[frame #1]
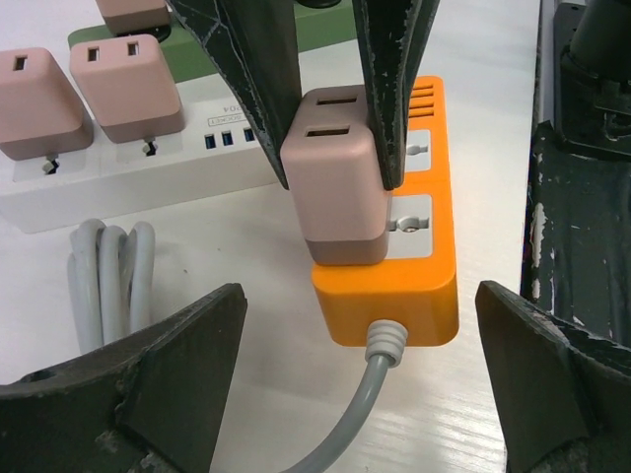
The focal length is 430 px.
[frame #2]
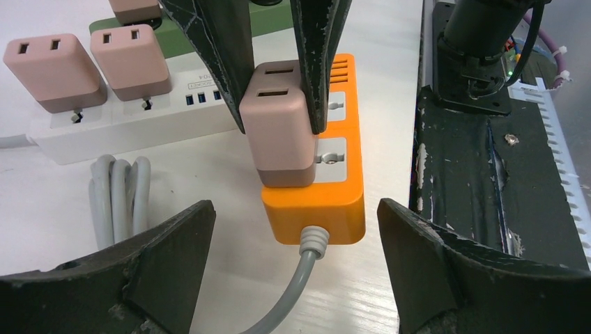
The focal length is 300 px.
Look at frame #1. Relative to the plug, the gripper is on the right.
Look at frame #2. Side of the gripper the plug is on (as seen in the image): left
